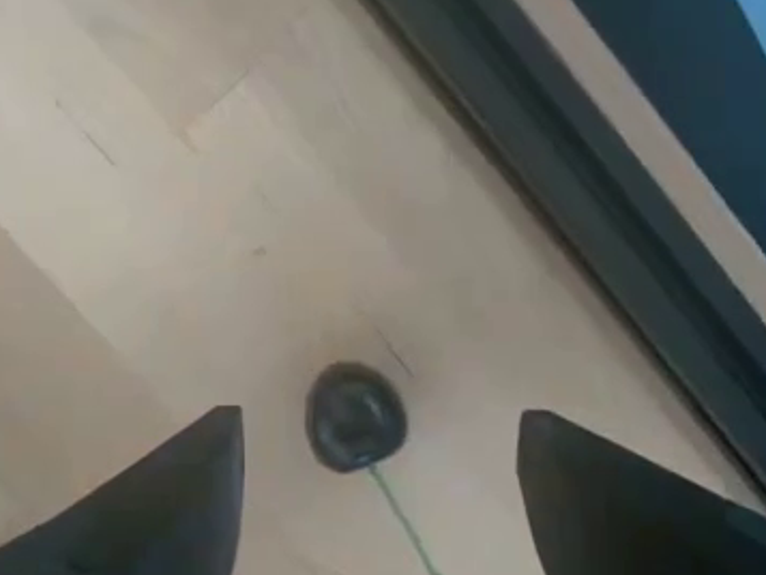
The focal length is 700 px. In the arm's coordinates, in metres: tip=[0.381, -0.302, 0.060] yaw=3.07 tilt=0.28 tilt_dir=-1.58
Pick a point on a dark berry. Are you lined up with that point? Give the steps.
Dark berry: at (357, 415)
Spot straight below the gripper: (363, 407)
Gap right in the image ≈ -0.002 m
Gap up in the image ≈ -0.002 m
Image right, in the arm's axes = (cos(yaw), sin(yaw)) = (cos(3.07), sin(3.07)) = (-0.997, 0.072)
Image up, in the arm's axes = (-sin(yaw), cos(yaw)) = (-0.072, -0.997)
Move = gap right × image right + gap up × image up = -0.002 × (-0.997, 0.072) + (-0.002) × (-0.072, -0.997) = (0.002, 0.002) m
Goal = tip + move = (0.381, -0.302) + (0.002, 0.002) = (0.383, -0.300) m
Length of the move = √(0.002² + 0.002²) = 0.003 m
Lined up (within 0.02 m)? 0.003 < 0.02, so yes
